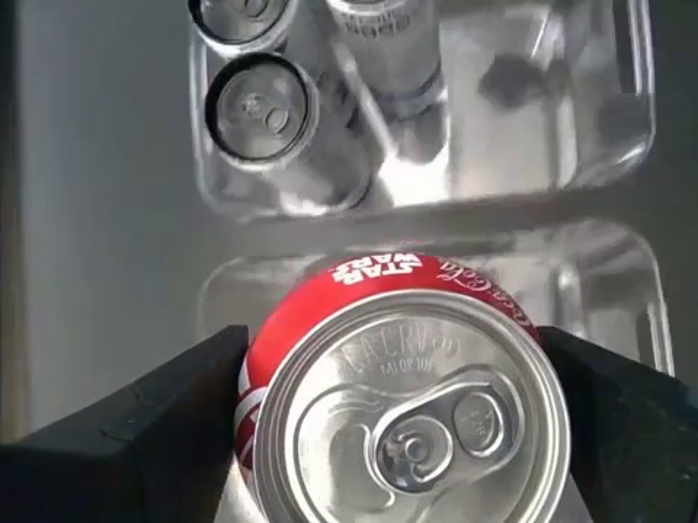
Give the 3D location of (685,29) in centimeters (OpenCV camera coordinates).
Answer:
(24.2, -16.7, 33.2)

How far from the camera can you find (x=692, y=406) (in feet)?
0.214

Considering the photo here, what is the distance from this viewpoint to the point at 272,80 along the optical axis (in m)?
0.227

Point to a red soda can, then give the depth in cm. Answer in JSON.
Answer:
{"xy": [415, 422], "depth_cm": 7.6}

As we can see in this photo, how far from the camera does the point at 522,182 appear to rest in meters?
0.351

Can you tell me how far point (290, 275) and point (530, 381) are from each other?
321mm

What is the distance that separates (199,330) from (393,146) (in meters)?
0.224

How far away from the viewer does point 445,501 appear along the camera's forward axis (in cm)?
7.5

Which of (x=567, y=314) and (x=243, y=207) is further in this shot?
(x=243, y=207)

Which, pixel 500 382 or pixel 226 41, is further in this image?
pixel 226 41

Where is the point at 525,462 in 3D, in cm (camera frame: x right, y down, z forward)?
(2.9, 3.3, 7.6)

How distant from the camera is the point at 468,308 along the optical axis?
79mm

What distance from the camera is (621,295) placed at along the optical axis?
333 millimetres

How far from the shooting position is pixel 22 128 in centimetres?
45.7

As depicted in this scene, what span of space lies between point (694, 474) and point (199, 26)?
0.260 m

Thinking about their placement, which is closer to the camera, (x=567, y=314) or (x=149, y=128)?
(x=567, y=314)

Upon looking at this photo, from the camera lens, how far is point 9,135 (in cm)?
45.8

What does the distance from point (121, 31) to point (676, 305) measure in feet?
1.692
